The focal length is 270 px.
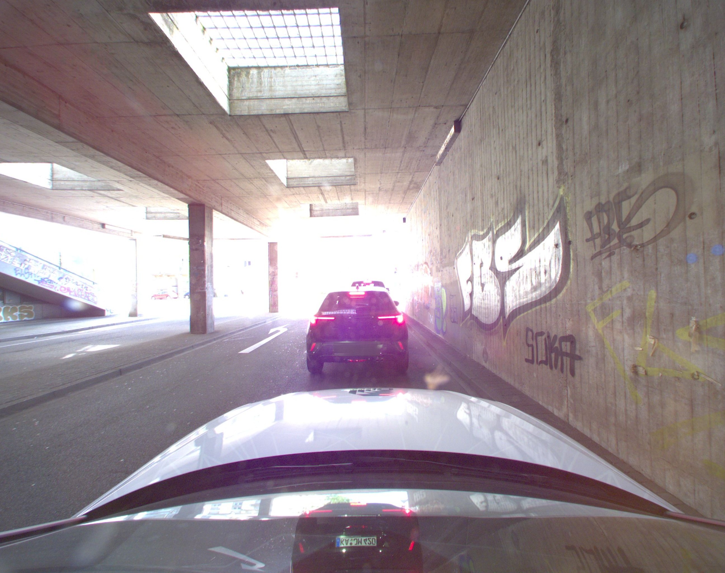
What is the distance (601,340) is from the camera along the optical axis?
93.7 inches

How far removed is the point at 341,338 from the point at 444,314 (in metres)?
3.73

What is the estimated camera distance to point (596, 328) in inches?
95.7

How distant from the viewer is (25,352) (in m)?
7.13

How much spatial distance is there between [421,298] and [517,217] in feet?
21.7

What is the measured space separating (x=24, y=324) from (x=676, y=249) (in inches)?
807

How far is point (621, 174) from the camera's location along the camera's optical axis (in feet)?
7.11

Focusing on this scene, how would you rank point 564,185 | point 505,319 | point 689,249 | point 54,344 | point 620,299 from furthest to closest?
1. point 54,344
2. point 505,319
3. point 564,185
4. point 620,299
5. point 689,249

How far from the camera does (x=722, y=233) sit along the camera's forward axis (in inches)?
61.3

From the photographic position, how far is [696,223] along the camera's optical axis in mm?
1688

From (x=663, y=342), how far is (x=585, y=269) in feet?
2.78

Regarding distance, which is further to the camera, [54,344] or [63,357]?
[54,344]

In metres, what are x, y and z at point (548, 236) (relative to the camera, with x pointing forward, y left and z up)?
(3.01, -2.01, 0.53)

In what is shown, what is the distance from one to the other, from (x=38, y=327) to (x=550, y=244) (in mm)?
18409

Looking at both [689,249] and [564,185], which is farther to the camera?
[564,185]

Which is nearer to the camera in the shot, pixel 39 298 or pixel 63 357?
pixel 63 357

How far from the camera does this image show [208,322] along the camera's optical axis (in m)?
8.60

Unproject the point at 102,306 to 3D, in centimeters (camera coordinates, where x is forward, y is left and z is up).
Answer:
(1540, 1505, -123)

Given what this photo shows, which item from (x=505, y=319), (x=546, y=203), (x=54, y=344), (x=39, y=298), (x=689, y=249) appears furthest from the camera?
(x=39, y=298)

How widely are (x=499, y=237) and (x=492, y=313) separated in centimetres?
121

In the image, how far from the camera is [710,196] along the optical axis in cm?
162

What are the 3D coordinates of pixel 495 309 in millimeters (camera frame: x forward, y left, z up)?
(4341, -2040, -380)

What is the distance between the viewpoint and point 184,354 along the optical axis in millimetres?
6323
